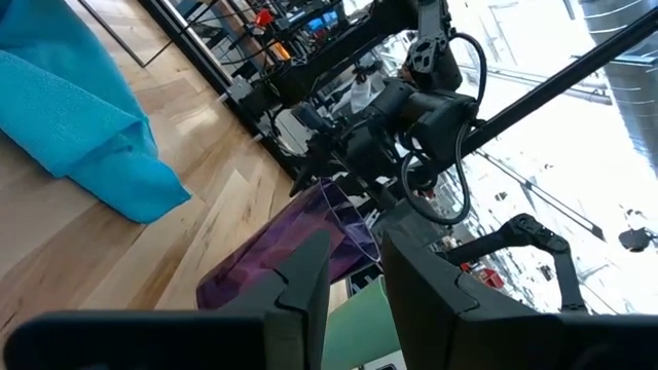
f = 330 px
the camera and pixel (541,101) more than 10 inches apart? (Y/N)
Y

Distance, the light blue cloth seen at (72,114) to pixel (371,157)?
Roughly 12.1 inches in a straight line.

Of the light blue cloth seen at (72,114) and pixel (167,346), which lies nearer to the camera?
Pixel (167,346) is closer.

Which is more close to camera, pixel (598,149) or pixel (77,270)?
Pretty sure it's pixel (77,270).

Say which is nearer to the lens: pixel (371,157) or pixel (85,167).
Closer: pixel (85,167)

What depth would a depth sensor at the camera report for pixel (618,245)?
Close to 136.0 inches.

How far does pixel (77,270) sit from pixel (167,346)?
I'd say 10.0 inches.

